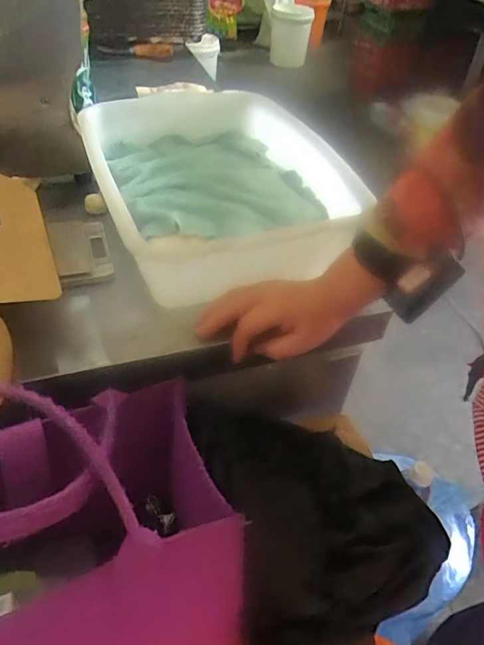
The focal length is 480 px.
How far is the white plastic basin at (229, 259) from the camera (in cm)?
59.3
